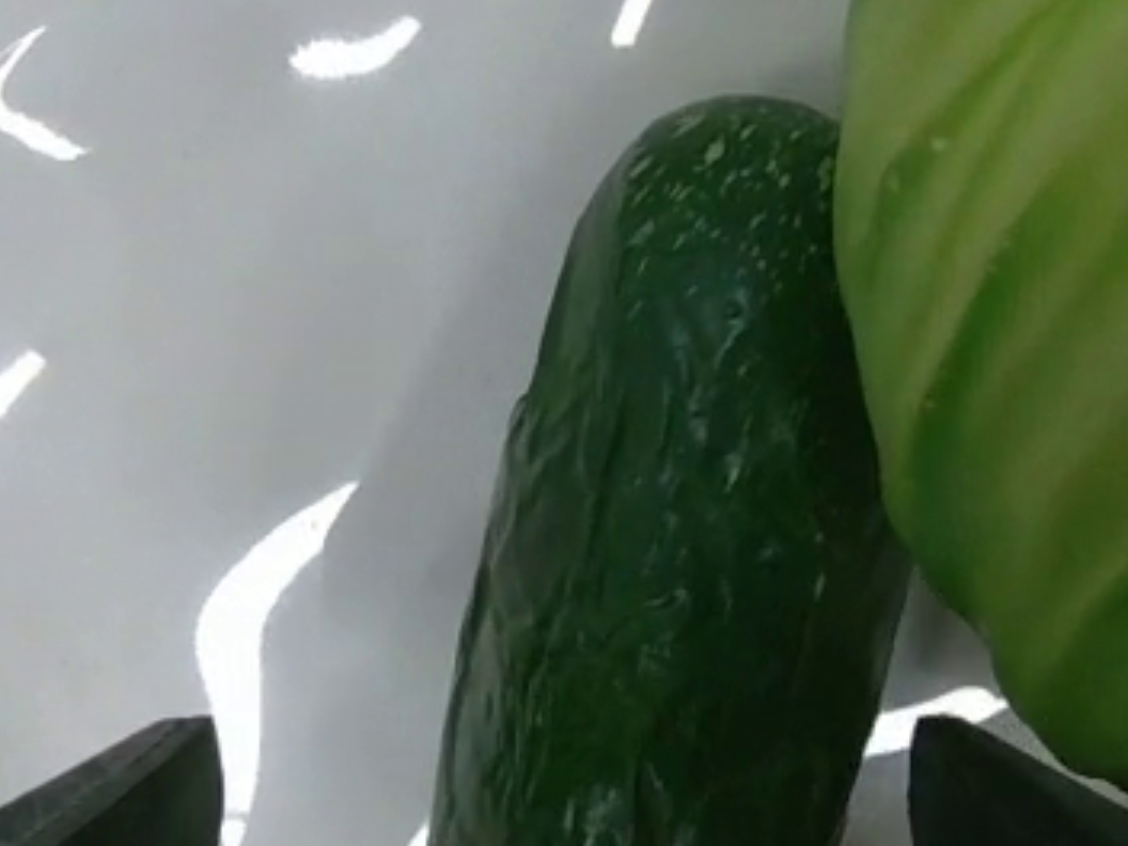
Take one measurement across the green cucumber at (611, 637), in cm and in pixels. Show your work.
True size ≈ 4.1 cm
Opposite edges: (467, 604), (876, 699)
Size in pixels = sqrt((876 - 467)^2 + (699 - 604)^2) = 420 px
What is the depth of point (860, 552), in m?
0.125
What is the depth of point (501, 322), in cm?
16.0
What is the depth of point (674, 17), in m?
0.146
